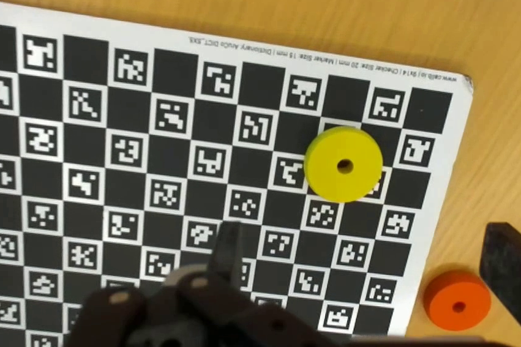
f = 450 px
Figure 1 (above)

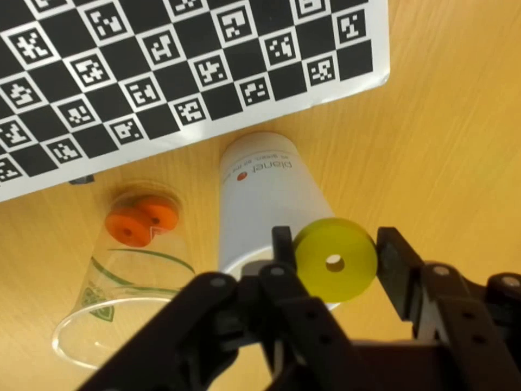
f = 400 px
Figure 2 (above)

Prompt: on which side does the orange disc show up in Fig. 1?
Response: right

